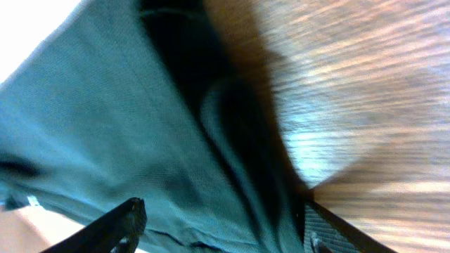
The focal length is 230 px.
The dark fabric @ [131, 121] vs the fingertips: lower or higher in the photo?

The dark fabric @ [131, 121] is higher in the photo.

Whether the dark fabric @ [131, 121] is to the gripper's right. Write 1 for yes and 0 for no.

0

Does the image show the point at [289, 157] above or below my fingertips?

In the image, the point at [289, 157] is above the fingertips.

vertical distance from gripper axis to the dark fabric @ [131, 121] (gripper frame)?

In end-effector coordinates, the vertical delta from the gripper's pointing axis to the dark fabric @ [131, 121] is 1.1 inches up.

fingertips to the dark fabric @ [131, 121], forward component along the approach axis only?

The along-axis distance from the fingertips to the dark fabric @ [131, 121] works out to 1.1 inches.

